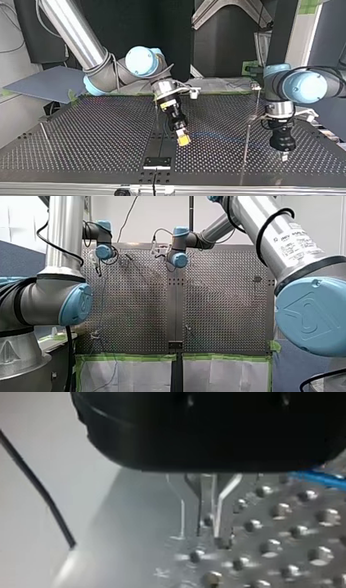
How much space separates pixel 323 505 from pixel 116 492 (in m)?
0.104

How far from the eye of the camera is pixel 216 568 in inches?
7.27

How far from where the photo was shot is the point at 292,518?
0.628ft

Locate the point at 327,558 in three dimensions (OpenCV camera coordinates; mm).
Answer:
(63, 28, 175)

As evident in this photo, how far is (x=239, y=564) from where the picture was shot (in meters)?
0.183

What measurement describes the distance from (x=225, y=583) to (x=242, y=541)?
0.021 meters

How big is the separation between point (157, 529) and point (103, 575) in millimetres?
33

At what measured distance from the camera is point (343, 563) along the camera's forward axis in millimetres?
172

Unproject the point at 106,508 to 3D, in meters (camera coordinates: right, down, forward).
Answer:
(-0.034, 0.010, 0.224)

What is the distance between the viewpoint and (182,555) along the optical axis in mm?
193

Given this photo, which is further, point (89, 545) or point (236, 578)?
point (89, 545)

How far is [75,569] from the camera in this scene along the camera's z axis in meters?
0.204

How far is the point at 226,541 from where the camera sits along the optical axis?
192 millimetres

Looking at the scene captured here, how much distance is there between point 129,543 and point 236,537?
5.1 centimetres

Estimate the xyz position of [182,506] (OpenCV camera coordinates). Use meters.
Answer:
(0.005, 0.008, 0.210)

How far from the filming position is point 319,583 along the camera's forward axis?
16.9 centimetres

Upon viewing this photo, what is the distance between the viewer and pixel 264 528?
0.192 m

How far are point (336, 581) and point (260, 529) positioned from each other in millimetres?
39
